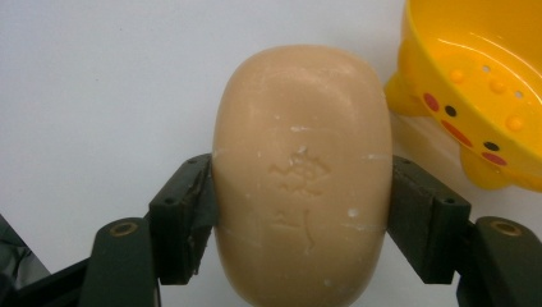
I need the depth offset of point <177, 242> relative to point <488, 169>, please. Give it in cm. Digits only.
-8

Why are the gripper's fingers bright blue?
They're black, not blue.

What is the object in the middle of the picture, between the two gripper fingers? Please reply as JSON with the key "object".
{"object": "bar of soap"}

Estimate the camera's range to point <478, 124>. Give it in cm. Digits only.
11

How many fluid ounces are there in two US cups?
16 fluid ounces

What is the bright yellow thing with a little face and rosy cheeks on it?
It's a plastic dish with small holes in the bottom.

